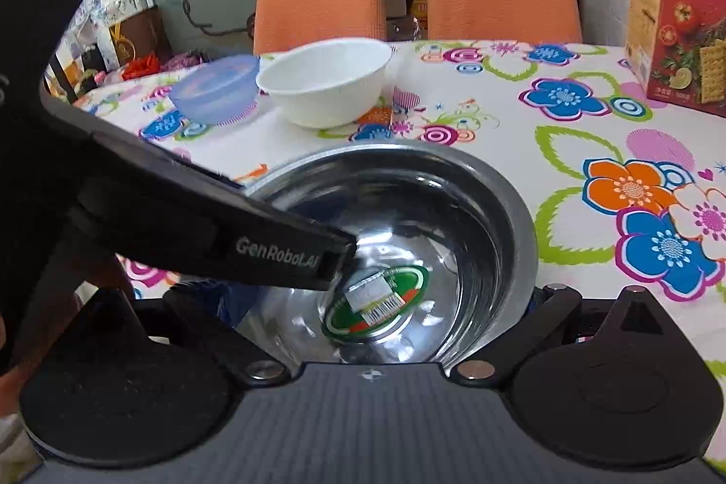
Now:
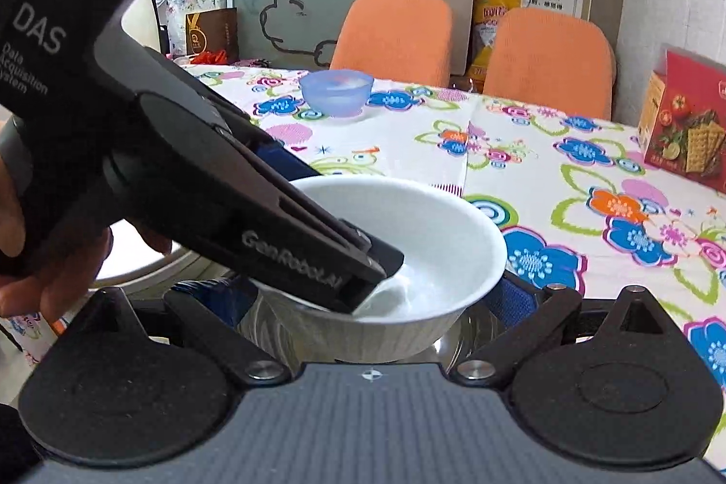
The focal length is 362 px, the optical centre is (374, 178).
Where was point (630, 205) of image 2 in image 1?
[645, 180]
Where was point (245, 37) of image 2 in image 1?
[174, 31]
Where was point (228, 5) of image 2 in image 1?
[149, 3]
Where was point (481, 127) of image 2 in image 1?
[413, 92]
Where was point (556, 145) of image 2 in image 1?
[523, 96]
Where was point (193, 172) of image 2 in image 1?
on the gripper
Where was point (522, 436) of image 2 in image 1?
on the gripper
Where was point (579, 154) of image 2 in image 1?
[558, 103]
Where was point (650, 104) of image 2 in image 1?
[640, 16]
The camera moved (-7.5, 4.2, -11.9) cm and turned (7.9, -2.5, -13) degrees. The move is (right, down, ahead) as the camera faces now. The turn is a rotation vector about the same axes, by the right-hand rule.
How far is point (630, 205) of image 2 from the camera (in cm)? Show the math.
Same point in image 1: (645, 180)
Lens distortion: too large to triangulate
Depth ≈ 30.3 cm
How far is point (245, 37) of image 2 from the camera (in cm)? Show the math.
Same point in image 1: (174, 31)
Lens distortion: too large to triangulate
Depth ≈ 177.4 cm
